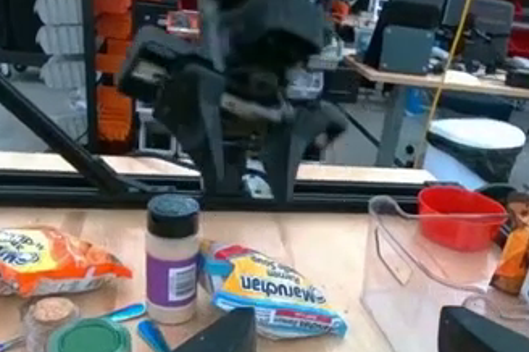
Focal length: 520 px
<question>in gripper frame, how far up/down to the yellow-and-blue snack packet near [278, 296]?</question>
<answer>Down by 151 millimetres.</answer>
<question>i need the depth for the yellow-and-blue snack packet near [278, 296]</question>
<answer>448 millimetres.</answer>
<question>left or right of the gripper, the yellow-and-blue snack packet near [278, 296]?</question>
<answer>Left.</answer>
